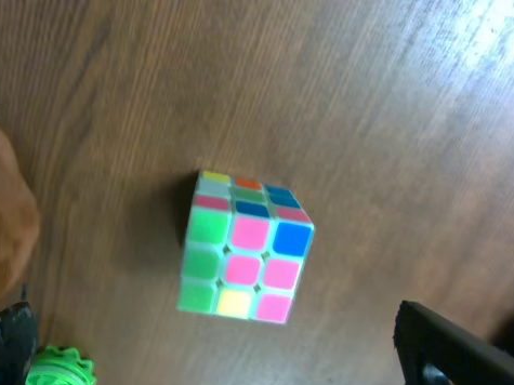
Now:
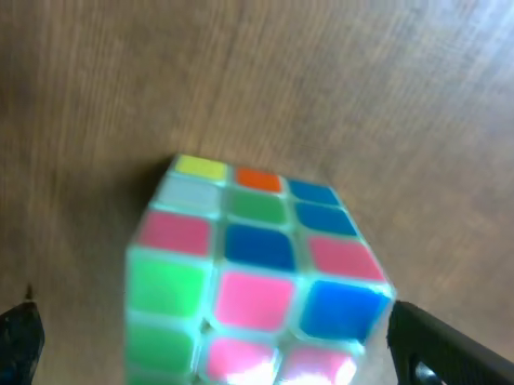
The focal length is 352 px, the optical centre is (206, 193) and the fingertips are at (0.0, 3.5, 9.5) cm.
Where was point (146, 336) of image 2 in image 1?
[195, 256]
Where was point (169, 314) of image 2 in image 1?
[208, 242]
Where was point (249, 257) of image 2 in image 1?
[248, 212]
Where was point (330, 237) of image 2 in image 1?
[286, 207]
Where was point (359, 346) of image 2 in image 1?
[301, 258]
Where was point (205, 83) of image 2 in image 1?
[218, 131]
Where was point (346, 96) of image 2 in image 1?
[295, 139]
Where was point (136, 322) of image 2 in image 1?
[191, 247]
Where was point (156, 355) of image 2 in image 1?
[199, 267]
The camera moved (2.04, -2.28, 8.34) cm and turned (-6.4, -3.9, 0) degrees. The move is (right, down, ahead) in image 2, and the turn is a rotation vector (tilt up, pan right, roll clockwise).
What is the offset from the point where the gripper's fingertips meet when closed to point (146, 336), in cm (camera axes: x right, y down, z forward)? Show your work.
Same point in image 1: (195, 256)
Lens distortion: small
Corrected for the turn = (195, 256) rotated by (6.4, 3.9, 0) degrees = (219, 216)
Disparity in y = 216 - 336 = -120 px
Pixels from centre = 216 - 193 = 23 px
Depth = (focal length * move down - pixels from centre * move ahead) / disparity = (352 * (-2.28) - 23 * 8.34) / (-120) = (-802.56 - 191.82) / (-120) = -994.38 / (-120) = 8.3 cm
Right of the camera = (x - centre x) * depth / focal length = (146 - 206) * 8.3 / 352 = -1.4 cm
Down from the camera = (y - centre y) * depth / focal length = (336 - 193) * 8.3 / 352 = 3.4 cm
Offset = (right, down, depth) - fingertips = (-1.4, 3.4, 8.3) - (0.0, 3.5, 9.5) = (-1.4, -0.1, -1.2) cm
Between the fingers? yes
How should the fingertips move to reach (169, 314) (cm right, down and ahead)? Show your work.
Same point in image 1: (208, 242)
Lens distortion: small
Corrected for the turn = (208, 242) rotated by (6.4, 3.9, 0) degrees = (232, 202)
Disparity in y = 202 - 314 = -112 px
Pixels from centre = 202 - 193 = 9 px
Depth = (focal length * move down - pixels from centre * move ahead) / disparity = (352 * (-2.28) - 9 * 8.34) / (-112) = (-802.56 - 75.06) / (-112) = -877.62 / (-112) = 7.8 cm
Right of the camera = (x - centre x) * depth / focal length = (169 - 206) * 7.8 / 352 = -0.8 cm
Down from the camera = (y - centre y) * depth / focal length = (314 - 193) * 7.8 / 352 = 2.7 cm
Offset = (right, down, depth) - fingertips = (-0.8, 2.7, 7.8) - (0.0, 3.5, 9.5) = (-0.8, -0.8, -1.7) cm
Between the fingers? maybe
